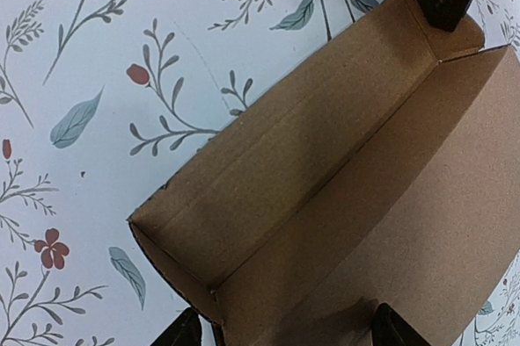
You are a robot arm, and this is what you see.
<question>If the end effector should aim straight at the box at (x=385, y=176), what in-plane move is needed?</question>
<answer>right: 3.7 centimeters, up: 4.0 centimeters</answer>
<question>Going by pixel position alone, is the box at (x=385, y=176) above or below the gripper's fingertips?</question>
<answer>above</answer>
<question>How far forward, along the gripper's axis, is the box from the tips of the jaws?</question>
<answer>3.2 centimeters</answer>
